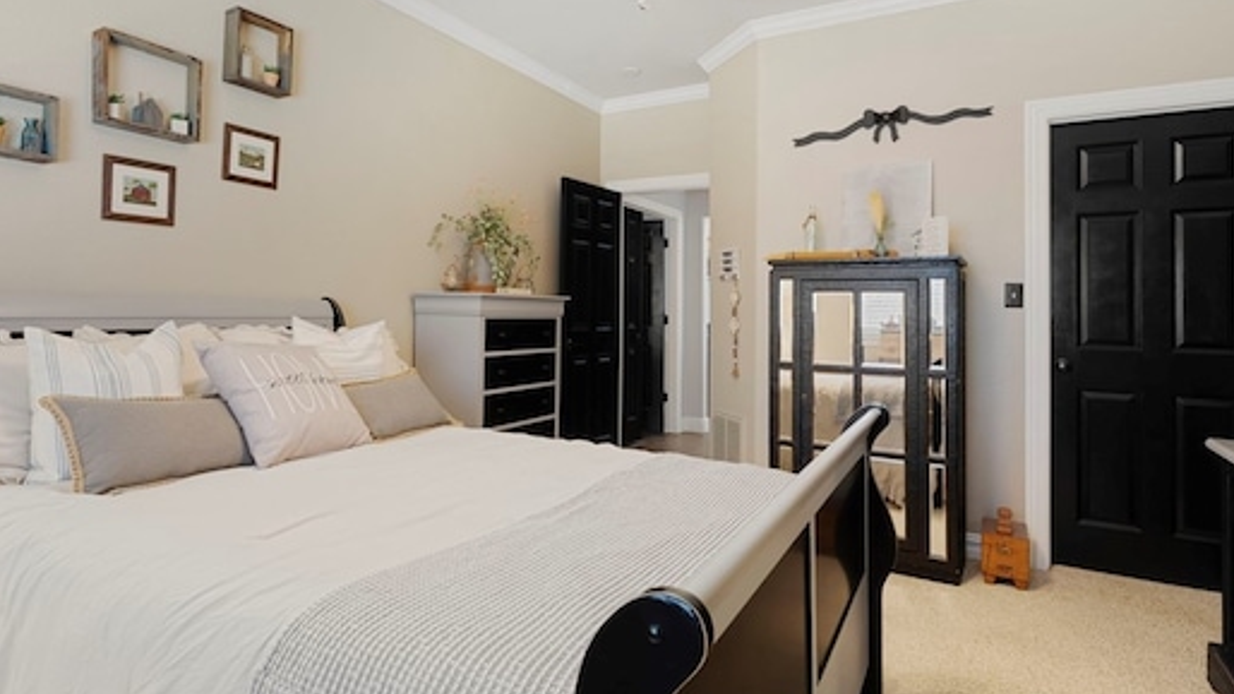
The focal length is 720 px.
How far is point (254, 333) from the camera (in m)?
2.66
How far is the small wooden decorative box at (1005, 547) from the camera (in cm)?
311.9
